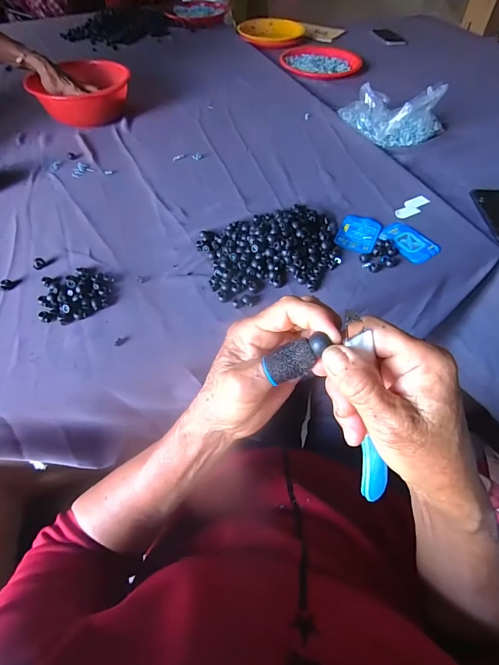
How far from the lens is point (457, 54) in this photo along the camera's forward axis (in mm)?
1238

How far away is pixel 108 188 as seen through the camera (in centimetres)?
71.7

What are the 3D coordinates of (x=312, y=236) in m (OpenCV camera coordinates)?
(0.104, -0.160, 0.585)

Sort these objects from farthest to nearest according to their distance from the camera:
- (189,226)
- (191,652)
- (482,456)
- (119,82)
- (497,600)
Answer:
(119,82), (482,456), (189,226), (497,600), (191,652)

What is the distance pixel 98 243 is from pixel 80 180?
0.702 feet

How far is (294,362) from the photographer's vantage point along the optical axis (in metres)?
0.215

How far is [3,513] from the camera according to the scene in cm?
72.3

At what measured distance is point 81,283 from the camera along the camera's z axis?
536 millimetres

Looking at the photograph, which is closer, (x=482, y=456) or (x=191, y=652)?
(x=191, y=652)

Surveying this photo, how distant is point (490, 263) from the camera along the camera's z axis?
59.2 centimetres

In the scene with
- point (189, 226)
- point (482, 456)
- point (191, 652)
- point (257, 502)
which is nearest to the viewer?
point (191, 652)

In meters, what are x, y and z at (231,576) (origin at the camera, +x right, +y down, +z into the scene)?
(-0.012, 0.164, 0.236)

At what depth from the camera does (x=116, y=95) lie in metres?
0.833

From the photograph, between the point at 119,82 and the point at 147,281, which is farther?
the point at 119,82

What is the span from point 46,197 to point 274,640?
30.97 inches

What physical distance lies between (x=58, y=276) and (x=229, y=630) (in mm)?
527

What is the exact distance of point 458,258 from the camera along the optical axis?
0.579 m

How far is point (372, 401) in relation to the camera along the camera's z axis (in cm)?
18.6

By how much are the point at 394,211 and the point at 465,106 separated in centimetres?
62.6

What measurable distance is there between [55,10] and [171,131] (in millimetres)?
1938

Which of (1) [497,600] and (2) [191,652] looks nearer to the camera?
(2) [191,652]

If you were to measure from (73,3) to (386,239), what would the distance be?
8.371ft

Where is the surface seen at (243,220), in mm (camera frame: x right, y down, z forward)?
(-12, -203, 637)
